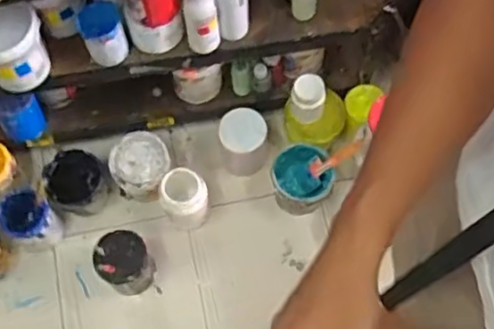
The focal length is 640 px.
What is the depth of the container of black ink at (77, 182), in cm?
142.3
